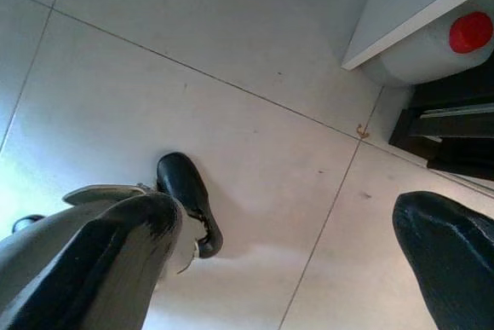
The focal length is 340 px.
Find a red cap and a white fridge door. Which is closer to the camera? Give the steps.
Red cap: pixel (470, 32), depth ≈ 38.7 cm
White fridge door: pixel (426, 7), depth ≈ 34.6 cm
Compare the depths: 34.6 < 38.7
Closer to the camera: white fridge door
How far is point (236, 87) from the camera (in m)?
0.60
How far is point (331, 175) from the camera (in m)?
0.64
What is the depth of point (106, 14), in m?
0.57
